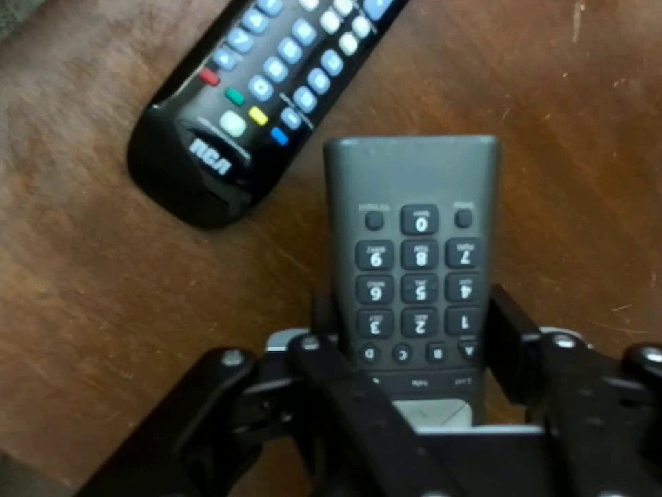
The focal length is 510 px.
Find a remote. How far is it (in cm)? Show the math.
Position in the image: (238, 108)
Edge pixels: (200, 41), (316, 126)
Apparent size = √((316 - 200)² + (126 - 41)²) = 144 px
True size ≈ 4.8 cm
Depth = focal length · true size / apparent size = 510 · 4.8 / 144 = 17.0 cm
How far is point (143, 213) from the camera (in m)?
0.178
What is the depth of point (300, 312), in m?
0.200
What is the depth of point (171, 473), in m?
0.083
